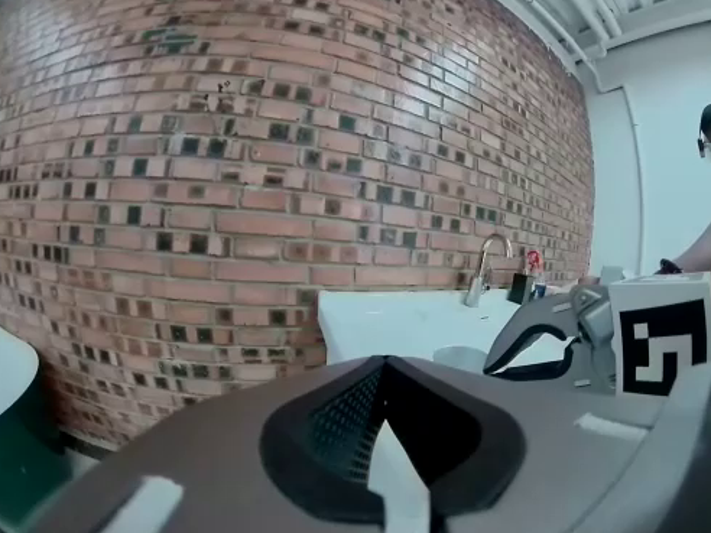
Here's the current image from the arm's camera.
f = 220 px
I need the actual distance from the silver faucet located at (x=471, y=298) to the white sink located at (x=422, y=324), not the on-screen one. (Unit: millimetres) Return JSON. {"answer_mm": 257}
